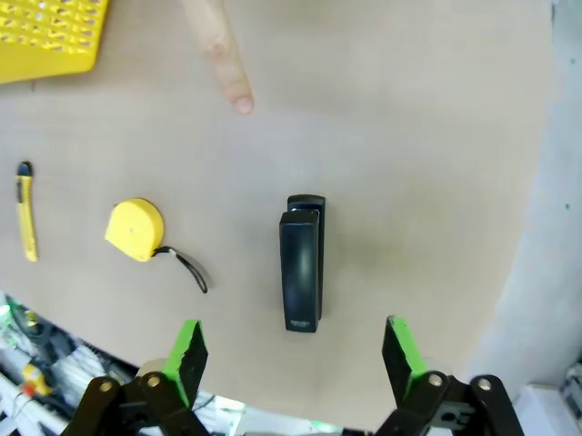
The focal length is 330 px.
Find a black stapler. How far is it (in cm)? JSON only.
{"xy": [302, 263], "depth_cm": 24.9}
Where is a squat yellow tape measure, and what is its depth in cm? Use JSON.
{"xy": [135, 231], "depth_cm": 30.5}
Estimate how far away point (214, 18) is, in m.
0.259
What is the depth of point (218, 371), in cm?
36.0
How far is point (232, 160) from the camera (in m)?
0.292
